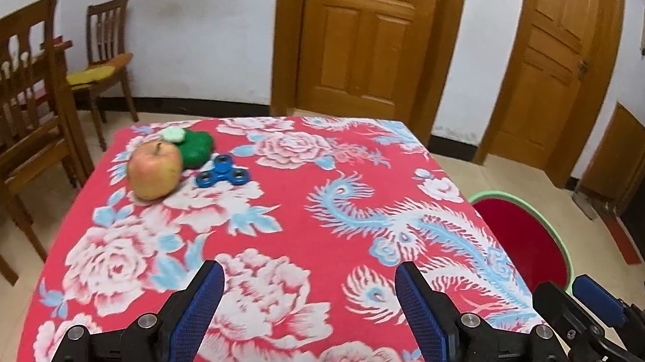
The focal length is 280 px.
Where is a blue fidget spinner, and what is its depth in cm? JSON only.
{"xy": [222, 170], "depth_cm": 35.1}
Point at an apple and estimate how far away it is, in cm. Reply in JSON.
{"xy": [156, 162], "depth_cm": 27.7}
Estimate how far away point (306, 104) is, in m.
1.845
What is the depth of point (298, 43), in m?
1.562
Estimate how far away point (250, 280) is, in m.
0.242
